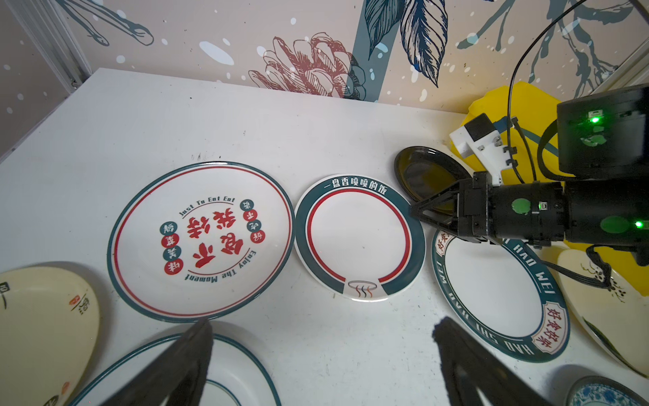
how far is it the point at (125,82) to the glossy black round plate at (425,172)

Roughly 59 cm

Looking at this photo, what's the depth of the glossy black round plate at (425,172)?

Roughly 42 cm

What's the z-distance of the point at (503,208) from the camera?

Roughly 24 cm

